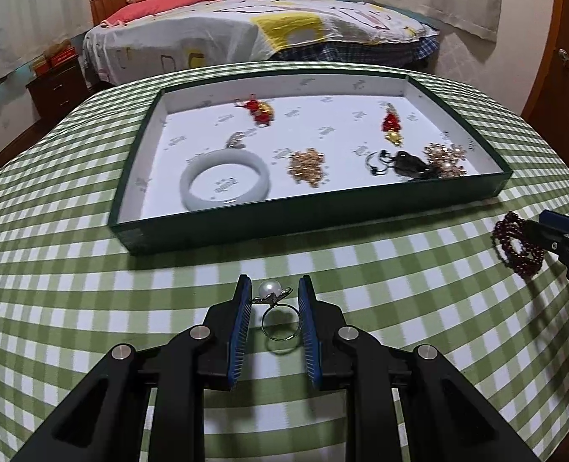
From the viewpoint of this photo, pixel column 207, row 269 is 153 millimeters away.
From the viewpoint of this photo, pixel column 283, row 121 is 253 millimeters away.
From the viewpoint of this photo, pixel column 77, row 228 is 169 millimeters away.
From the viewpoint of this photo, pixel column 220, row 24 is 444 millimeters away.
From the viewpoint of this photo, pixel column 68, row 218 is 175 millimeters away.
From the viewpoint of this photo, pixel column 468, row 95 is 385 millimeters away.
